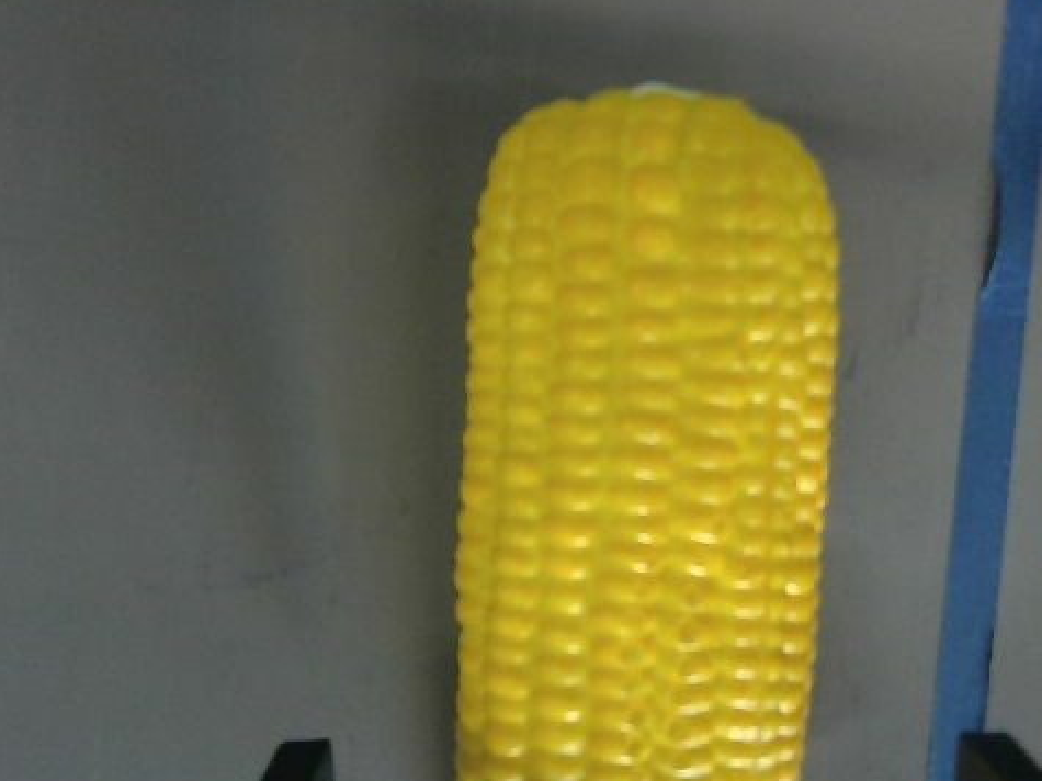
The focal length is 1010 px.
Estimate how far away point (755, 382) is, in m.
0.125
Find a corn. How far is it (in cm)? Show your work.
Position in the image: (654, 321)
Opposite edges: (464, 499), (822, 517)
Span in the image = sqrt((822 - 464)^2 + (517 - 499)^2) = 358 px
Real span: about 4.7 cm
Depth = focal length * real span / span in the image = 1010 * 4.7 / 358 = 13.3 cm
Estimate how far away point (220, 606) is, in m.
0.158
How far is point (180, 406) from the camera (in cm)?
15.7
